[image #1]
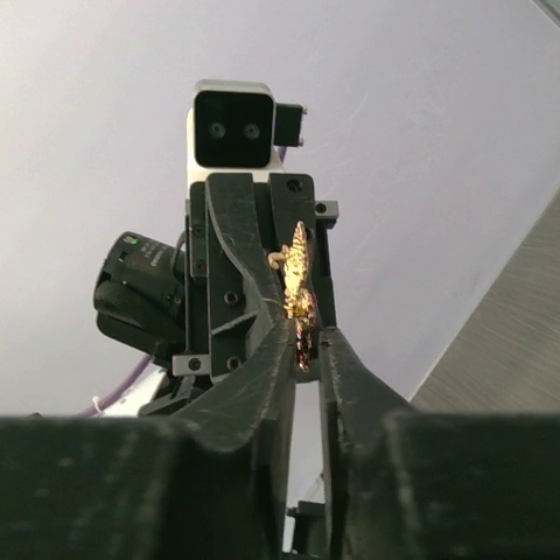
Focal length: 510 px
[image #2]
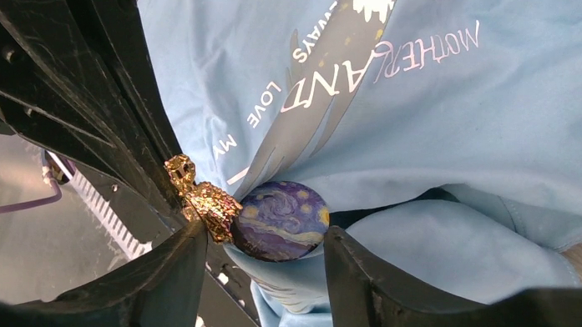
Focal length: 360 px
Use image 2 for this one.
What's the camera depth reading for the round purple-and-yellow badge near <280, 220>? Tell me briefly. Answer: Looking through the camera, the round purple-and-yellow badge near <280, 220> is about 0.153 meters away.
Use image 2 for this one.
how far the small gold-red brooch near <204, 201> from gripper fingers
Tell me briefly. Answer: The small gold-red brooch near <204, 201> is located 0.028 meters from the end effector's fingertips.
